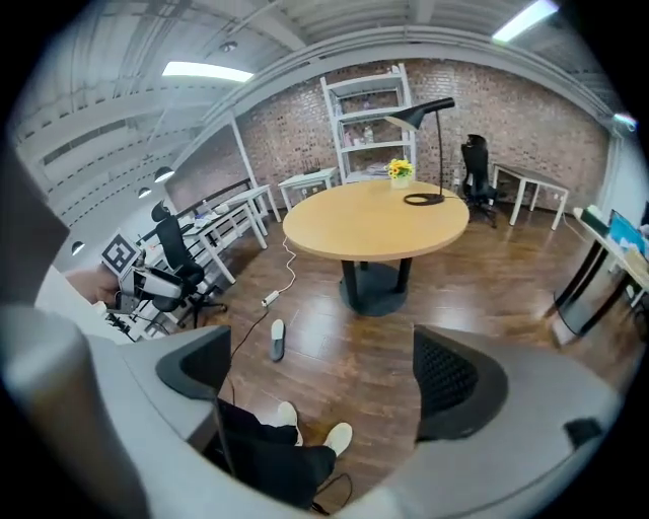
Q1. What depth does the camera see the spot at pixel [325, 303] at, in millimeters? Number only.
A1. 1349

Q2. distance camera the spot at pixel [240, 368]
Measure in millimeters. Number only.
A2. 992

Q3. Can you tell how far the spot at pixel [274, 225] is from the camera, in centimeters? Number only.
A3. 327.8

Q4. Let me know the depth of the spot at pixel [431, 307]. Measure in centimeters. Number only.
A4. 103.3

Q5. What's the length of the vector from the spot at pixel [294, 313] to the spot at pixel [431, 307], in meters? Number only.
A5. 1.164

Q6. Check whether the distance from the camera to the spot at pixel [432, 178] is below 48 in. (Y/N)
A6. N

